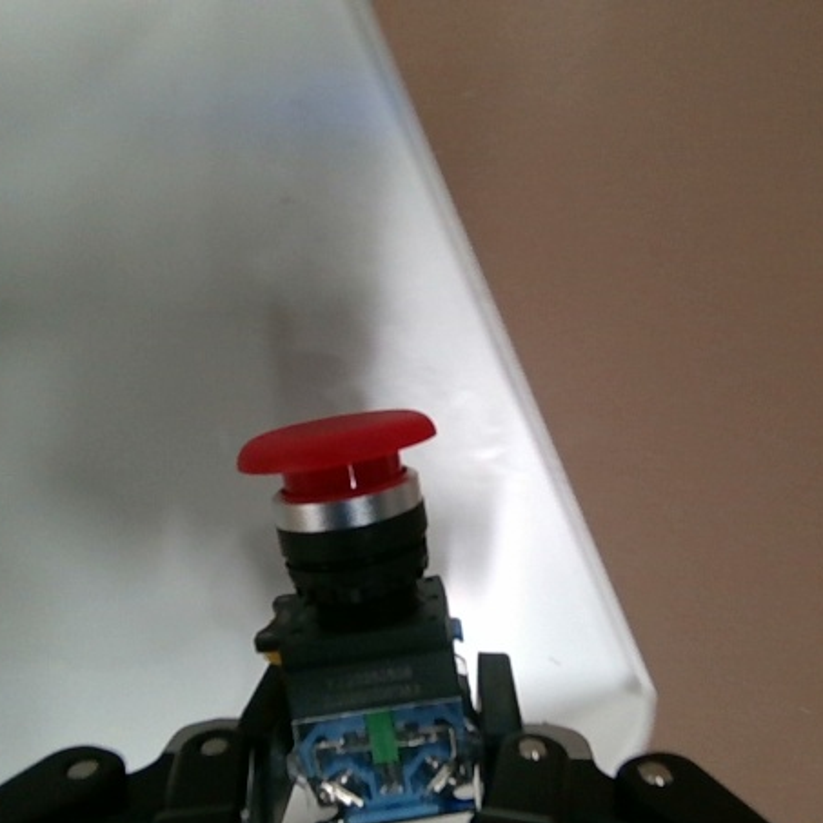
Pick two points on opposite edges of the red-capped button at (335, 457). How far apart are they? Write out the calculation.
Real size ~ 3.3 cm
Endpoints: (256, 474), (424, 440)
Size in pixels = sqrt((424 - 256)**2 + (474 - 440)**2) = 171 px
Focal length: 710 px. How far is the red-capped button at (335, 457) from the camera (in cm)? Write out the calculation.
Depth = focal length * real size / size in pixels = 710 * 3.3 / 171 = 13.7 cm
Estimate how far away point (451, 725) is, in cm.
13.0
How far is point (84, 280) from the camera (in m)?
0.19
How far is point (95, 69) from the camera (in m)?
0.18
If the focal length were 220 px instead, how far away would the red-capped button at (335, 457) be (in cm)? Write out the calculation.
Depth = focal length * real size / size in pixels = 220 * 3.3 / 171 = 4.2 cm
